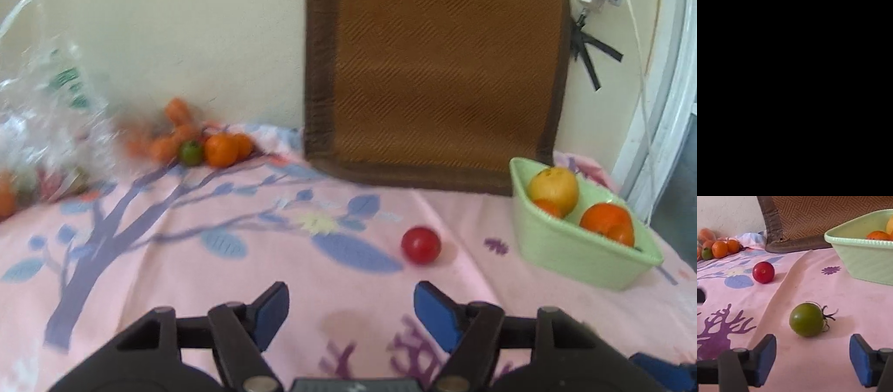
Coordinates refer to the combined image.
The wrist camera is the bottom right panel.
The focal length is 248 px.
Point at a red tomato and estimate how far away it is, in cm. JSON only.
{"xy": [763, 272], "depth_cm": 31.3}
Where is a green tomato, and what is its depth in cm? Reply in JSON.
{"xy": [807, 320], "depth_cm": 19.6}
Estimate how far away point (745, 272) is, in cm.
37.6
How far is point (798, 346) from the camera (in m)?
0.196
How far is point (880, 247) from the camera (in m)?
0.220
